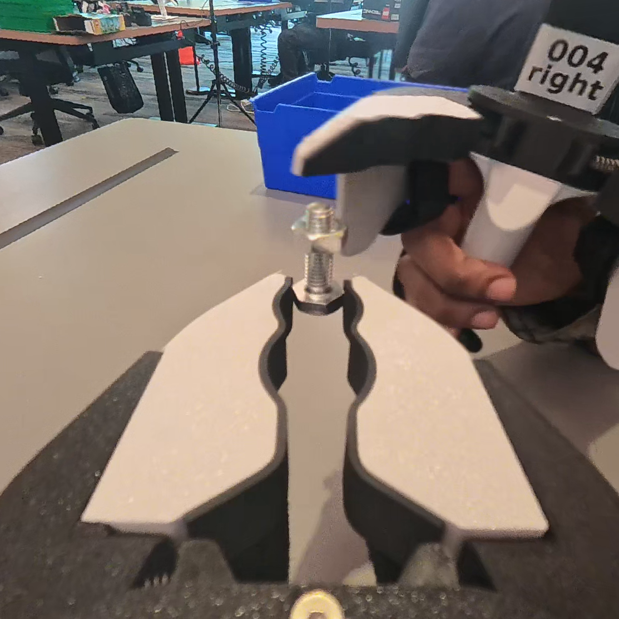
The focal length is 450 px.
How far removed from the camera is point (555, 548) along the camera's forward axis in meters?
0.06

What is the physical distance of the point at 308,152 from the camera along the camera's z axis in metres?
0.12

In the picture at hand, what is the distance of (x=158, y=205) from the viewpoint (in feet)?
1.69

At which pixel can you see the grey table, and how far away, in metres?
(48, 358), 0.307 metres

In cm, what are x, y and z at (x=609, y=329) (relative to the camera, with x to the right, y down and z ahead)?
(11.2, 0.7, 16.2)

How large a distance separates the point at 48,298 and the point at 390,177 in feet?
1.02

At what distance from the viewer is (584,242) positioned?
17.7 centimetres

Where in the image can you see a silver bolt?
(312, 272)

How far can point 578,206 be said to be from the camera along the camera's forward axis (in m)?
0.20

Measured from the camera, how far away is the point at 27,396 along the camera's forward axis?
28.0 centimetres

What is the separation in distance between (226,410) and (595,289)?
16.2cm

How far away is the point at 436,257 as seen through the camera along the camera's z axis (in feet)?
0.64

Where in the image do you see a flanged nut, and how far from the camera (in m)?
(317, 230), 0.113 m

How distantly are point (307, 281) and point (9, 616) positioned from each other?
0.09 metres

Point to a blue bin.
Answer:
(285, 127)

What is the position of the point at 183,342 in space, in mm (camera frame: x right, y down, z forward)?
(-27, 7, 98)

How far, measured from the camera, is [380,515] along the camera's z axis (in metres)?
0.07
